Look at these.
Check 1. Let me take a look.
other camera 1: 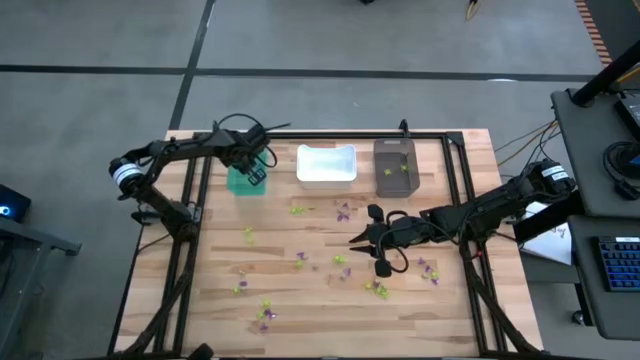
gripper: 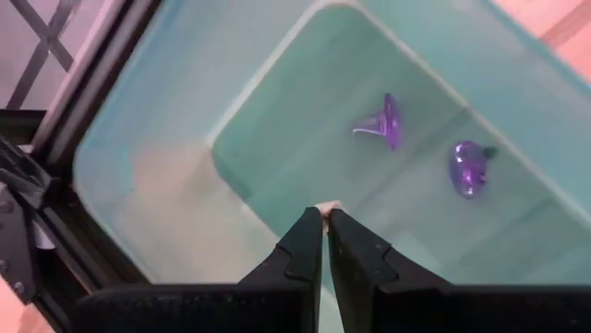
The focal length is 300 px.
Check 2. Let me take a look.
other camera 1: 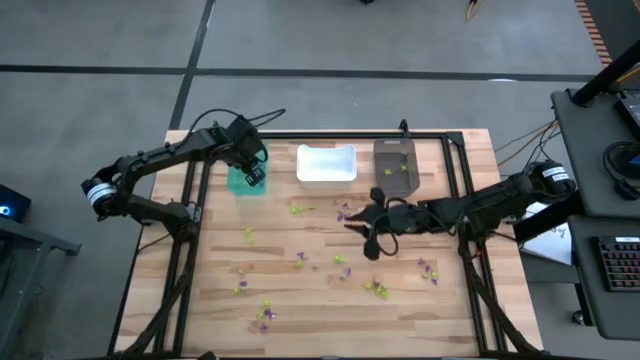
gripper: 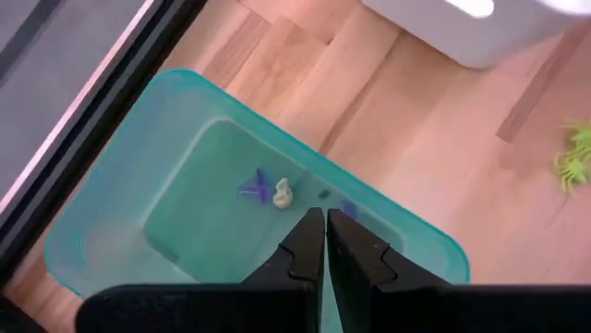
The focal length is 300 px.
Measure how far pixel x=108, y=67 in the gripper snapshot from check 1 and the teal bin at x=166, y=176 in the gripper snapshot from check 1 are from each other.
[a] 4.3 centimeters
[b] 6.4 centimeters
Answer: b
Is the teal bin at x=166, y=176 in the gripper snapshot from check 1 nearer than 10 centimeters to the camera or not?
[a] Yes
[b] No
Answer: b
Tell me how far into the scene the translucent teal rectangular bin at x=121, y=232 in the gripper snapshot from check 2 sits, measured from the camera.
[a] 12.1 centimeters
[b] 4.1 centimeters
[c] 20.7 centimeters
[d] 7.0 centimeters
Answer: c
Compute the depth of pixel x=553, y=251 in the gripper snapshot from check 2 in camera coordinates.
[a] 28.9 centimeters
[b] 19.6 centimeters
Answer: b
